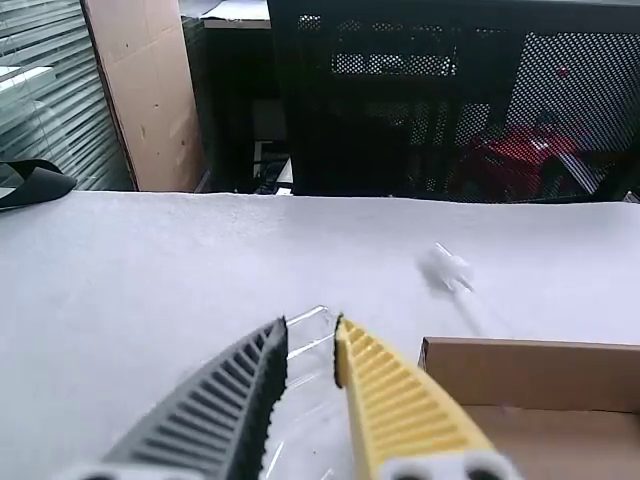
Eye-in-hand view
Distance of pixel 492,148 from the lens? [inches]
It's 22.1 in away.
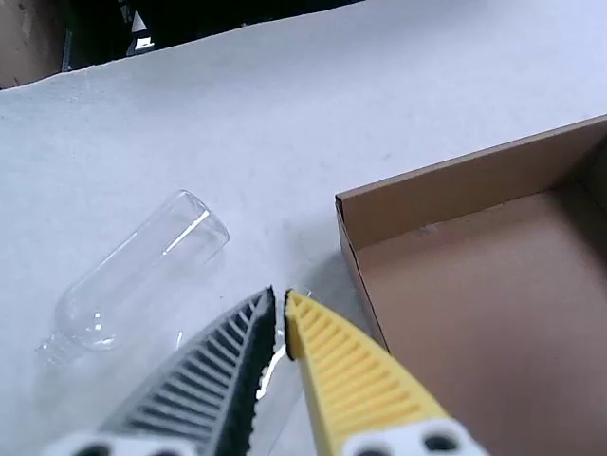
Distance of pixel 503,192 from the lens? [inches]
It's 9.9 in away.
